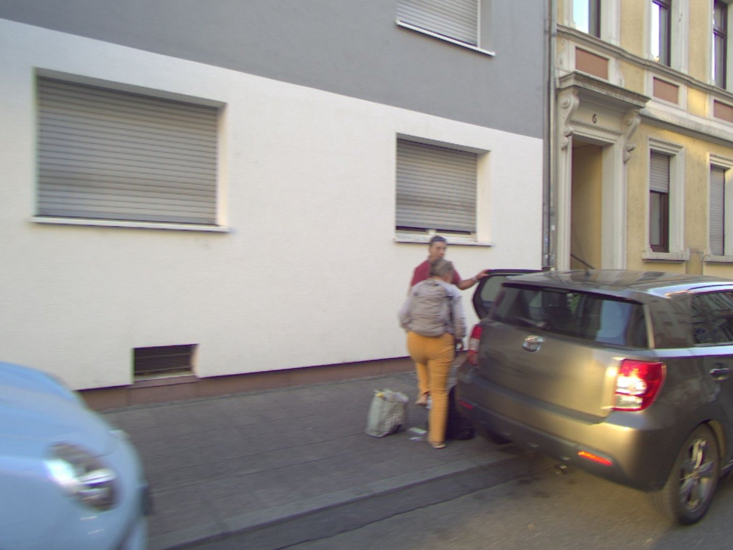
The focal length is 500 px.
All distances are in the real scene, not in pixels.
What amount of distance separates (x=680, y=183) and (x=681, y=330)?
9.29 m

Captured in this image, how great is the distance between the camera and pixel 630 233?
988 cm

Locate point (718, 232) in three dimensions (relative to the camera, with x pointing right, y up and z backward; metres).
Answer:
(8.46, 0.98, -12.25)

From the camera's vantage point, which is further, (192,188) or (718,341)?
(192,188)

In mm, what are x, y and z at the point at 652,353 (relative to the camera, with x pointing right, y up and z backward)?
(1716, -449, -3069)

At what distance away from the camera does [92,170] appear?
4903 mm

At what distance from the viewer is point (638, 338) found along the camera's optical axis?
10.6ft

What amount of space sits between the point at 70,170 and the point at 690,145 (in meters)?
12.0

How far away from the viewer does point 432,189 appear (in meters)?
7.33

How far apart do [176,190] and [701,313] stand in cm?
486

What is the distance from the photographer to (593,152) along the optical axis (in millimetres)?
9837

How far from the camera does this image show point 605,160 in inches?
374

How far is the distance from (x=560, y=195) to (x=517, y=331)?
5.65m

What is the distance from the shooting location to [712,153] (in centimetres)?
1161

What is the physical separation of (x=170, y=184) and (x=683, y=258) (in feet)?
35.0

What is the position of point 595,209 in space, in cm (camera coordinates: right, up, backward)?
(442, 122, -976)

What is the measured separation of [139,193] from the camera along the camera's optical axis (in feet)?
16.9

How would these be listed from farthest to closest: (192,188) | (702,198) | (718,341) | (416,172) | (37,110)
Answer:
(702,198), (416,172), (192,188), (37,110), (718,341)

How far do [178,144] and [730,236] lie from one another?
42.0ft

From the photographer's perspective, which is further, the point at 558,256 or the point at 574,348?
the point at 558,256

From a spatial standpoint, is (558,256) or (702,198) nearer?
(558,256)

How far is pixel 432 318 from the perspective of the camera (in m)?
4.12

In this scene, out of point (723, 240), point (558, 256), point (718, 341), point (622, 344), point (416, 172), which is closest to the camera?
point (622, 344)
